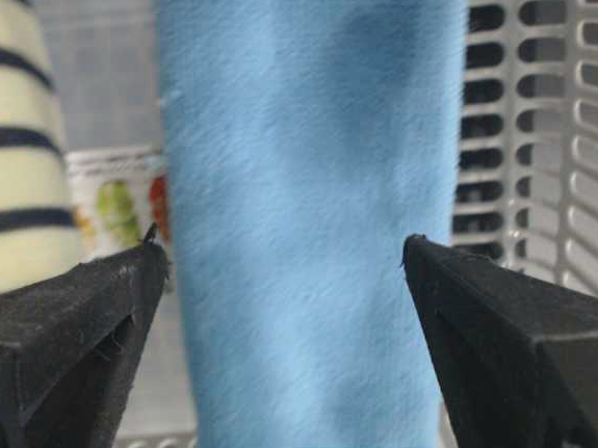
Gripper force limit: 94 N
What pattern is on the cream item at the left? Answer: Dark stripes
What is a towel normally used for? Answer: It is normally used for drying or wiping things.
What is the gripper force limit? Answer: The gripper force limit is 94 N.
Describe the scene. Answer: Two dark gripper fingers reach in from the bottom corners over a light blue fuzzy cloth. A cream item with dark bands lies at the left, and a pale grey slotted basket-like surface is at the right. Part of a printed label with green and red shapes shows beside the cloth.
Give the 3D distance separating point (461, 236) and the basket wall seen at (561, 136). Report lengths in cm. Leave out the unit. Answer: 5.5
